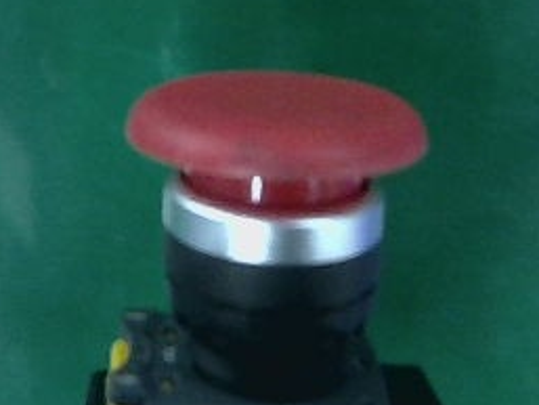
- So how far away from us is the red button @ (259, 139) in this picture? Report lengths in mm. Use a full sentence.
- The camera sees the red button @ (259, 139) at a depth of 135 mm.
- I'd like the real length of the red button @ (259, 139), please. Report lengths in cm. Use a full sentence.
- End to end, the red button @ (259, 139) spans about 4.4 cm.
